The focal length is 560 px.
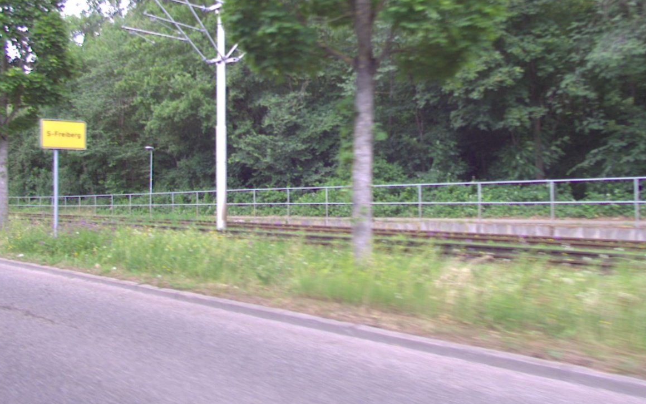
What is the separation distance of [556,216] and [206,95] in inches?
707

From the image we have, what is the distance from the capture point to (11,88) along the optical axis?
14.7 meters

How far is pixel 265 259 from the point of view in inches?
353

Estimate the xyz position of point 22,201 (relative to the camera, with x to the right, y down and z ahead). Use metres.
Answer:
(-26.81, -0.06, 49.03)

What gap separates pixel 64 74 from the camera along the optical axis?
16538 millimetres

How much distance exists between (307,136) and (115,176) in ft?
74.3

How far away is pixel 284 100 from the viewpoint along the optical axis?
26.3 m

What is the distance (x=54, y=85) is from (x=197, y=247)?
420 inches

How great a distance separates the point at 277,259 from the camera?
8.02 m

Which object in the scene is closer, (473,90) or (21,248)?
(21,248)

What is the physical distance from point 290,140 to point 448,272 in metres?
22.4

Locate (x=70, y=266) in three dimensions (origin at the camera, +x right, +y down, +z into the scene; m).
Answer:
(-4.72, 1.17, 10.34)

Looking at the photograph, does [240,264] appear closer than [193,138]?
Yes

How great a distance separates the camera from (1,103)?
1581 centimetres

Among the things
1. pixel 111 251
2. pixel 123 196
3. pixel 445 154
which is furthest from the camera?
pixel 123 196

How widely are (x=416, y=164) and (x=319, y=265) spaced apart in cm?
1767

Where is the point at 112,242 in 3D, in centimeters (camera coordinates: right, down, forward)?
(-448, 83, 1176)

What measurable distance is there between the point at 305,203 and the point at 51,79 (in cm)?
1184

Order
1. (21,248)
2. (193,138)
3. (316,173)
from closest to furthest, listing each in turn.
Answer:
1. (21,248)
2. (316,173)
3. (193,138)

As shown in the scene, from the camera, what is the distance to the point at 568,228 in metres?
15.1

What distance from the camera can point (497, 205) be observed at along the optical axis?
20.1 m

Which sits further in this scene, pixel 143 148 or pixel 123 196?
pixel 143 148

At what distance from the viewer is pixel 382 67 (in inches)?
290
